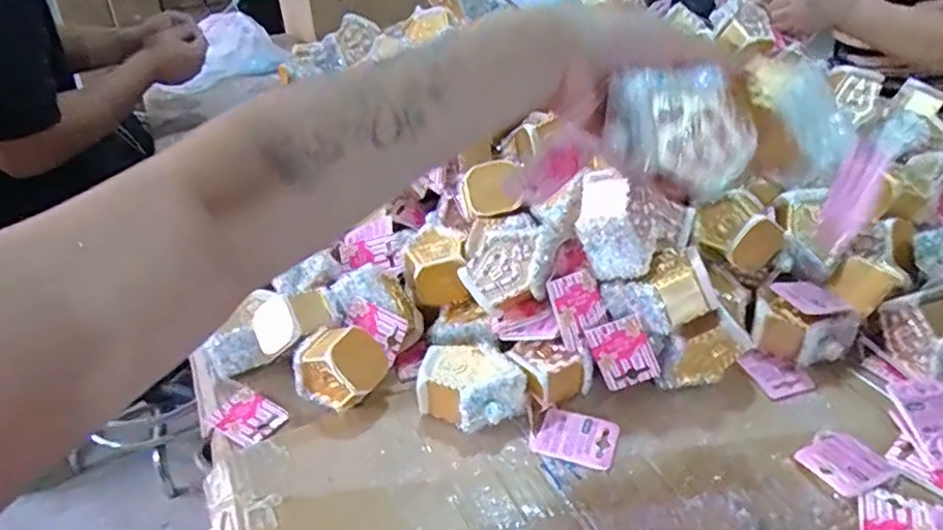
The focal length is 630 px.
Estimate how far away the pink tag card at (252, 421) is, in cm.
54.8
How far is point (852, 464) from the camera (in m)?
0.47
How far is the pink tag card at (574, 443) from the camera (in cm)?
50.7
